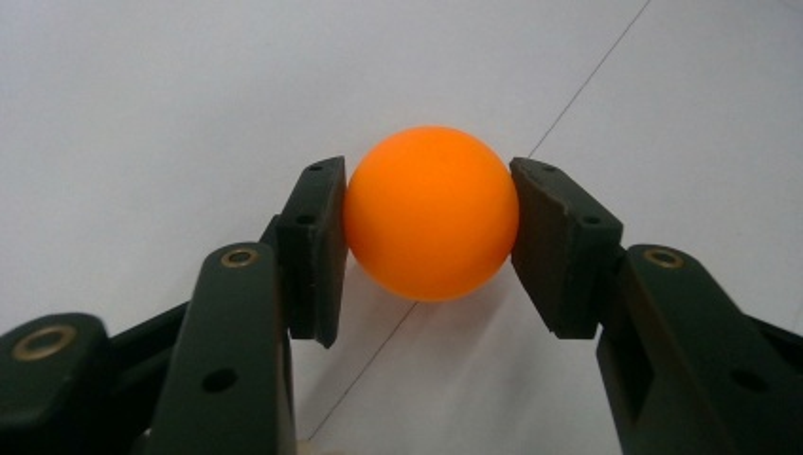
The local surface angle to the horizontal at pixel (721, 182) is 0 deg.
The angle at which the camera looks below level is 68 deg.
